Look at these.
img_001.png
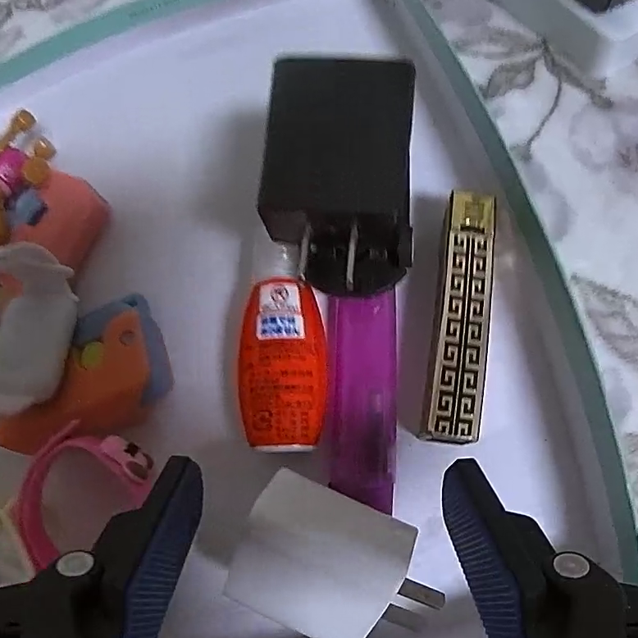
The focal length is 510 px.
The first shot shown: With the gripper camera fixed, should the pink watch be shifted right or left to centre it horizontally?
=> Right
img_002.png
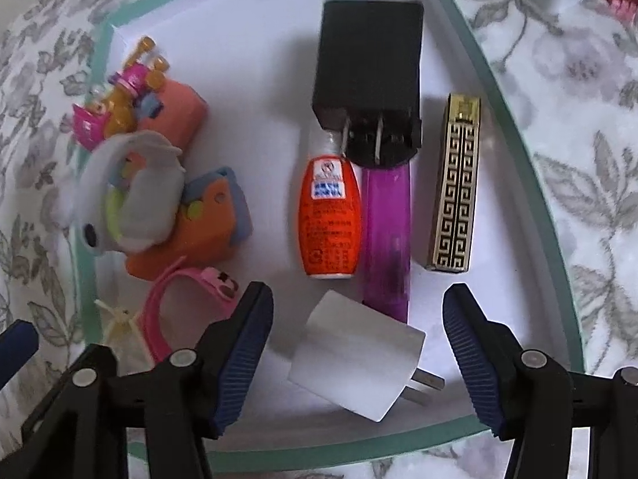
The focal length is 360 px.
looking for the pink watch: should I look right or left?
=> Left
